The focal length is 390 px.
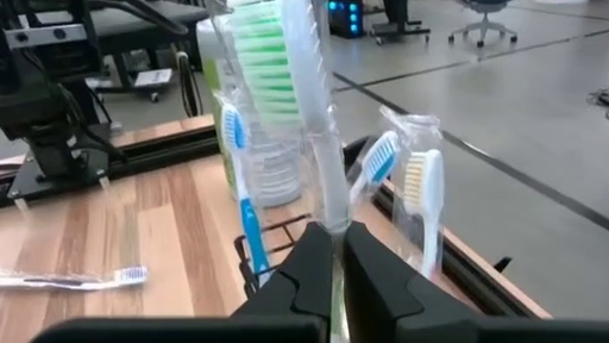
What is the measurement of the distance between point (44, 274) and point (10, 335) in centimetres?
7.3

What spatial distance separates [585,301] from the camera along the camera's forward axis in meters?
1.310

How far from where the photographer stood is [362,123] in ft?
8.672

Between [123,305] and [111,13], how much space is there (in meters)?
0.945

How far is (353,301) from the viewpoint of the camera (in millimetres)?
81

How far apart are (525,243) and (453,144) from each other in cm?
86.4

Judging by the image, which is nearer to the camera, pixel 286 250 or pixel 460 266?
pixel 460 266

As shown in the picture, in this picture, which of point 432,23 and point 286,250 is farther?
point 432,23

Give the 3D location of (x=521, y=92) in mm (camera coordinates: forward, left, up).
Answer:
(2859, -1611, 587)

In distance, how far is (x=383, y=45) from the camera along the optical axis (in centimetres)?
421.8

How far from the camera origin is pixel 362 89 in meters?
3.182

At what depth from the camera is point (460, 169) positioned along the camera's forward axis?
207.1cm

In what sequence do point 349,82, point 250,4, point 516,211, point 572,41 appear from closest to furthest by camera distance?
point 250,4 < point 516,211 < point 349,82 < point 572,41

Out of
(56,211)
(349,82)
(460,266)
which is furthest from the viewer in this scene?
(349,82)

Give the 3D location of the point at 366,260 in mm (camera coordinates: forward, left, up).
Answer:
(79, -13, -18)

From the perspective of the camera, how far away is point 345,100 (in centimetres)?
301.6

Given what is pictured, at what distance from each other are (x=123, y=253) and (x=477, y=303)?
1.181 feet

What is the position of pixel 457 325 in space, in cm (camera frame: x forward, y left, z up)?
(4.0, -1.6, -1.6)

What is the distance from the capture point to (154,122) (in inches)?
109.48

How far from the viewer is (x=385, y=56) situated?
3.873 metres

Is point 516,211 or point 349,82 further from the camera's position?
point 349,82

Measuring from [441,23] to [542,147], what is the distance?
10.190 ft

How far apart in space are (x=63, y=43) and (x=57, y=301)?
0.257 meters
